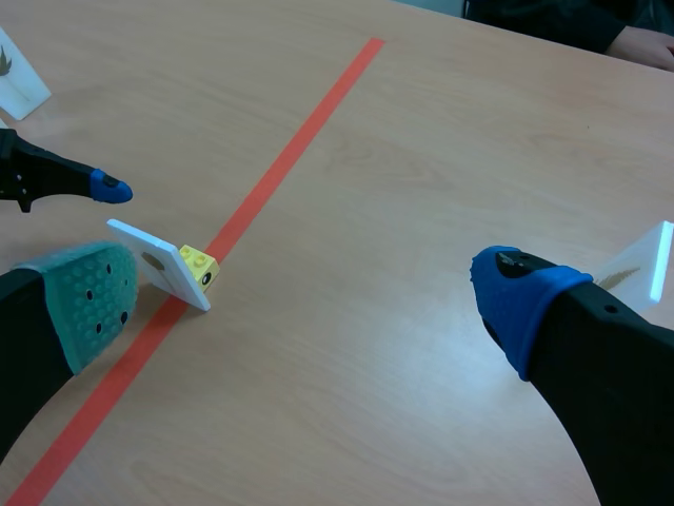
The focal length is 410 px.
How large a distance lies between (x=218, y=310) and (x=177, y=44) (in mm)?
380

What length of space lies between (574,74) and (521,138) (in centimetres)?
14.7

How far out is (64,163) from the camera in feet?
0.968

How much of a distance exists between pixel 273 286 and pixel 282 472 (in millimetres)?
143

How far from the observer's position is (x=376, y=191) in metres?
0.408

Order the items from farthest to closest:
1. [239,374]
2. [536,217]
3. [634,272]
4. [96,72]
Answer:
[96,72] > [536,217] > [239,374] > [634,272]

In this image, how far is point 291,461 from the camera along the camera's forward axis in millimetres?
286

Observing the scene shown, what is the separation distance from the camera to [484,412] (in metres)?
0.306

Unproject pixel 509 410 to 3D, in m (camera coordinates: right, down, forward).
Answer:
(0.124, 0.120, 0.307)

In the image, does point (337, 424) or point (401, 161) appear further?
point (401, 161)

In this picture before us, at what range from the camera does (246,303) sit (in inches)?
13.60

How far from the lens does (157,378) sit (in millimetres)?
312

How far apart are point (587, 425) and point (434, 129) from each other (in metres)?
0.418

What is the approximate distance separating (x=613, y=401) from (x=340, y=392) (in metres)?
0.260

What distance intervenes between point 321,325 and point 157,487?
160 mm

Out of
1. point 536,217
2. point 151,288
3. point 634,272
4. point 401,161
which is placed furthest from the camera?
point 401,161

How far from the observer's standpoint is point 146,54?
51.3cm

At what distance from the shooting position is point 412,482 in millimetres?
282

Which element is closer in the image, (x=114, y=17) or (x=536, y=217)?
(x=536, y=217)

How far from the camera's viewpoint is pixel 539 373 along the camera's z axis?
0.090 metres

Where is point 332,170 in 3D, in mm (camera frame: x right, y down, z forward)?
(-12, -82, 421)

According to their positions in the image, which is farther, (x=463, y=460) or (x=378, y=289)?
(x=378, y=289)

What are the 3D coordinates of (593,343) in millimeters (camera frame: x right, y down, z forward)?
(45, 16, 73)
